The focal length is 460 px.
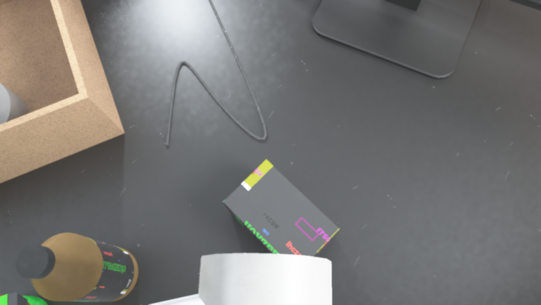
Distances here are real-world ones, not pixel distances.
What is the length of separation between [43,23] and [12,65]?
0.269 feet

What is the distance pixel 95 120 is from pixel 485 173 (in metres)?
0.52

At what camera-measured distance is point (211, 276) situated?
278mm

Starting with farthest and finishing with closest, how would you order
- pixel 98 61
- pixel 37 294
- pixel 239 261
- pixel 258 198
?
pixel 98 61
pixel 37 294
pixel 258 198
pixel 239 261

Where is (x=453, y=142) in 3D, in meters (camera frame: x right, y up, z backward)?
(0.249, 0.014, -0.621)

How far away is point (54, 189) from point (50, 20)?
27.6cm

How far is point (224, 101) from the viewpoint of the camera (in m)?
0.66

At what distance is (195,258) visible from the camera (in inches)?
23.29

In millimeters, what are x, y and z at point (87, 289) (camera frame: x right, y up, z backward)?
(-186, -140, -466)

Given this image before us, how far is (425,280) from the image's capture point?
0.57 meters

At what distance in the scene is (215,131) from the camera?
64.5cm

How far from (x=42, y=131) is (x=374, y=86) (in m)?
0.45

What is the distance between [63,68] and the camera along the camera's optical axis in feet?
2.26

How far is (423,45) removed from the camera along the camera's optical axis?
658 mm

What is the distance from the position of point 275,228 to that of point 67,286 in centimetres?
22.3

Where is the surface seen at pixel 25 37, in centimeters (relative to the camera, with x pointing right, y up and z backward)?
(-38.1, 17.9, -70.9)

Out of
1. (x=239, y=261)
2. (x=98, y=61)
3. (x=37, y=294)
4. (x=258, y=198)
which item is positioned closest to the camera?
(x=239, y=261)

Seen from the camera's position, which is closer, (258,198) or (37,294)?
(258,198)

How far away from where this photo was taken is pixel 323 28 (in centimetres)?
67.7

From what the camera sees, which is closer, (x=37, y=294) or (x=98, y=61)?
(x=37, y=294)

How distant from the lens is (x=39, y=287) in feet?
1.46

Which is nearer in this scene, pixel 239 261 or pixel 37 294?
pixel 239 261

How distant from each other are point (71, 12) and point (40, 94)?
5.24 inches
